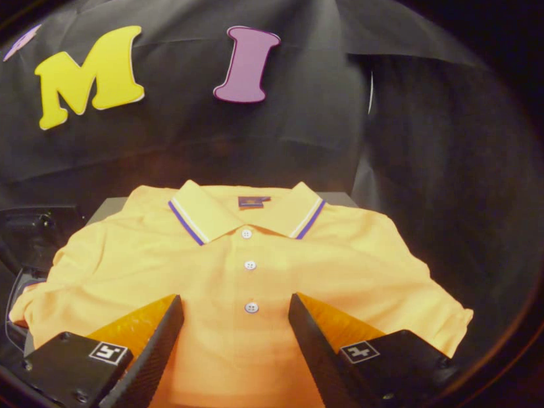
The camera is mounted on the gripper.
Measured from the camera, the yellow polo shirt at pixel column 233, row 287 is 5.4 inches away.
Between the grey table at pixel column 109, row 206 and the point at column 240, row 224, the one that comes first in depth is the point at column 240, row 224.
By my estimate, the point at column 323, row 314 is 4.1 inches from the camera.
In the depth comparison of the point at column 150, row 189 and the point at column 167, row 135, the closer one is the point at column 150, row 189.
The point at column 383, row 180 sits 20.3 inches from the camera.
The scene depth at the point at column 273, row 309 is 4.9 inches.
